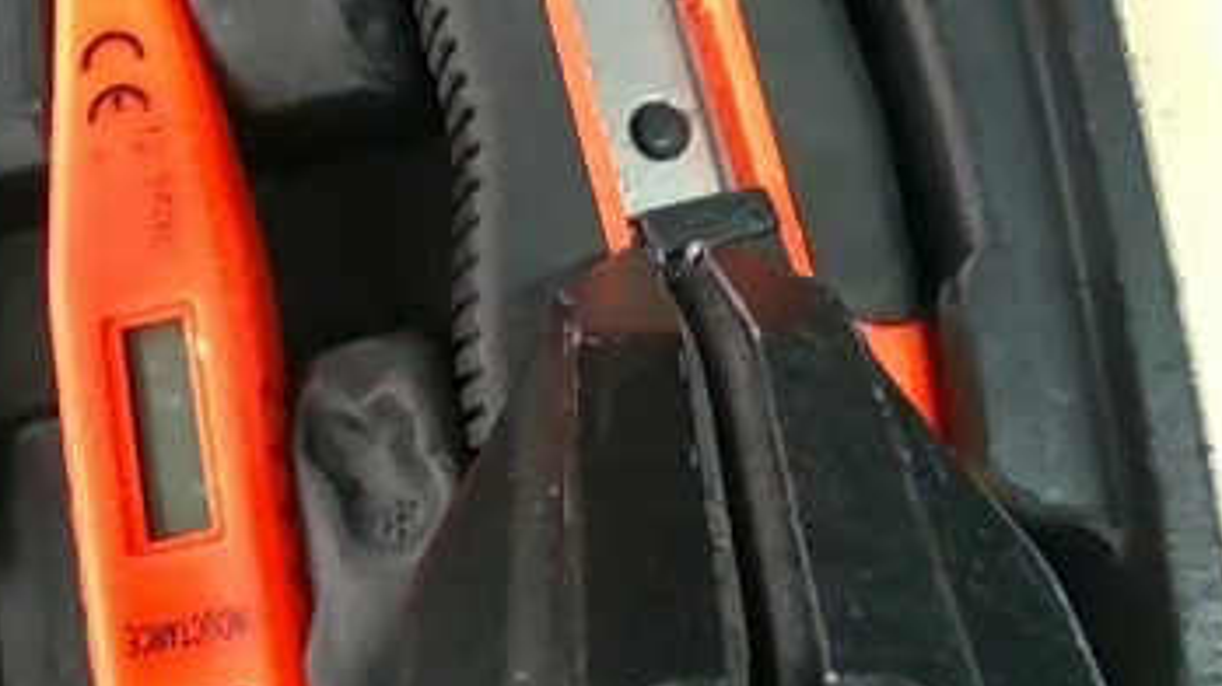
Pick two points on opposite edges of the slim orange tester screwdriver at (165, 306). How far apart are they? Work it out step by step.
True span ≈ 1.7 cm
Opposite edges: (55, 320), (267, 294)
Apparent span = √((267 - 55)² + (320 - 294)²) = 214 px
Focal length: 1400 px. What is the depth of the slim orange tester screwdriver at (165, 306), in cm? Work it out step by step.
Depth = focal length · true span / apparent span = 1400 · 1.7 / 214 = 11.1 cm
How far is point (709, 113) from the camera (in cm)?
11.2
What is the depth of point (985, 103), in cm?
10.5
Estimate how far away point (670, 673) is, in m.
0.060
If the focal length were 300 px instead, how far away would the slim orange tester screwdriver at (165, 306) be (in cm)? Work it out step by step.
Depth = focal length · true span / apparent span = 300 · 1.7 / 214 = 2.4 cm
